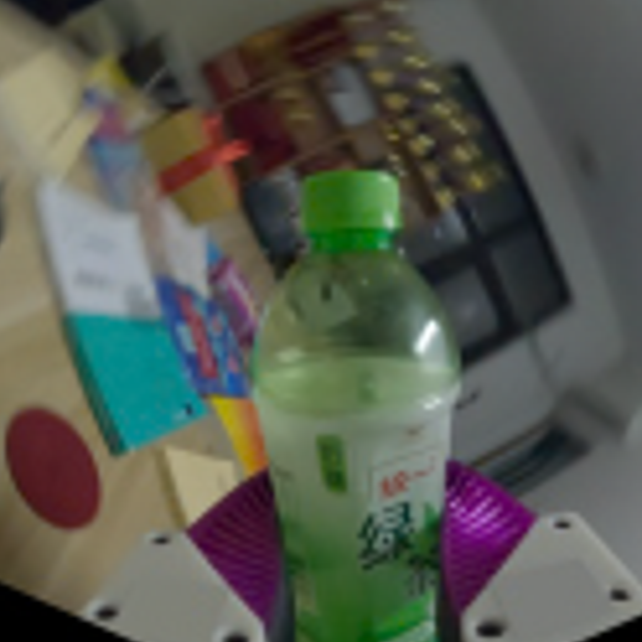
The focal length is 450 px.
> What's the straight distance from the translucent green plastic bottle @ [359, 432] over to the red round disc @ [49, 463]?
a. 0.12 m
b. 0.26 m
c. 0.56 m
b
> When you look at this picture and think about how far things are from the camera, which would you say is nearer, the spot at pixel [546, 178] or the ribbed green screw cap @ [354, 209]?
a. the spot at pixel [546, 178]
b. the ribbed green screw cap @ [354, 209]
b
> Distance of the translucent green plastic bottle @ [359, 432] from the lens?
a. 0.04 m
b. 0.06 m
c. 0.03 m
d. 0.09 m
d
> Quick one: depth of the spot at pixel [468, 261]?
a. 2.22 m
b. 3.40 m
b
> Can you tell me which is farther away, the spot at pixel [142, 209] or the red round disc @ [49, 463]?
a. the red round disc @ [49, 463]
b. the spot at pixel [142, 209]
b
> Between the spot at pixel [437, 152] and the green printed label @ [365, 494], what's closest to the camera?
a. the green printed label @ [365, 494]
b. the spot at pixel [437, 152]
a
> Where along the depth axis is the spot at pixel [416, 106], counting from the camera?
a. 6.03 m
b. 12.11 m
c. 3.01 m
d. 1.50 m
c
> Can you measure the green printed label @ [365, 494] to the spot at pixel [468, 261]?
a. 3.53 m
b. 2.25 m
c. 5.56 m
a
